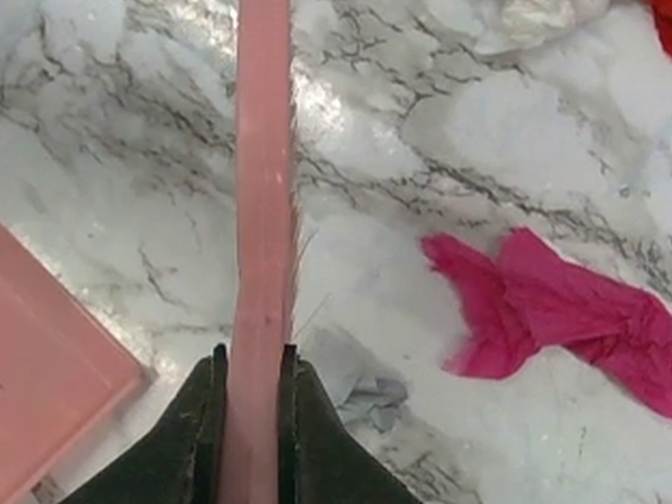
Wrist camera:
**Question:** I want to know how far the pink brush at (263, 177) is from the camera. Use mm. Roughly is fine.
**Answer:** 156

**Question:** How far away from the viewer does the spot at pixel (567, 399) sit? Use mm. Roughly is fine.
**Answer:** 336

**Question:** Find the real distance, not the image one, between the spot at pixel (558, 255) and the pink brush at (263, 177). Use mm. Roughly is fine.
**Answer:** 205

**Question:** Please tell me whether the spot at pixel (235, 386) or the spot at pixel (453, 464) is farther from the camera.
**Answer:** spot at pixel (453, 464)

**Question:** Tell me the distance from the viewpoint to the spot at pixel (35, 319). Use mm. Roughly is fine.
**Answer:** 364

